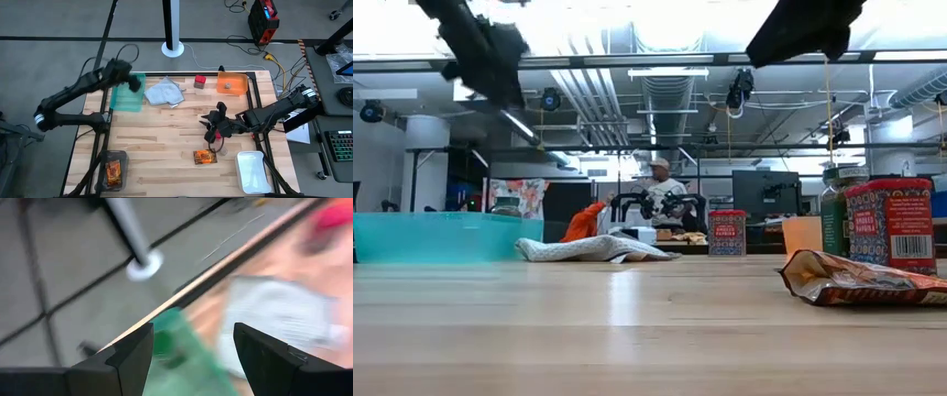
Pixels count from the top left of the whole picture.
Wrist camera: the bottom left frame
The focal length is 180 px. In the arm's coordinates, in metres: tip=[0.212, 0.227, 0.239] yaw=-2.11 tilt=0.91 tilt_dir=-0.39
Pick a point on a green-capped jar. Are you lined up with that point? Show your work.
Green-capped jar: at (164, 345)
Where the gripper would land, going straight down: (210, 380)
Offset right in the picture ≈ -0.061 m
Offset up in the picture ≈ 0.037 m
Picture right, in the arm's axes = (cos(yaw), sin(yaw)) = (cos(-2.11), sin(-2.11)) = (-0.513, -0.858)
Picture up, in the arm's axes = (-sin(yaw), cos(yaw)) = (0.858, -0.513)
Move = offset right × picture right + offset up × picture up = -0.061 × (-0.513, -0.858) + 0.037 × (0.858, -0.513) = (0.063, 0.033) m
Target = tip + move = (0.212, 0.227) + (0.063, 0.033) = (0.275, 0.260) m
Distance to move = √(0.063² + 0.033²) = 0.071 m
Lined up (within 0.02 m)? 0.071 ≥ 0.02, so no
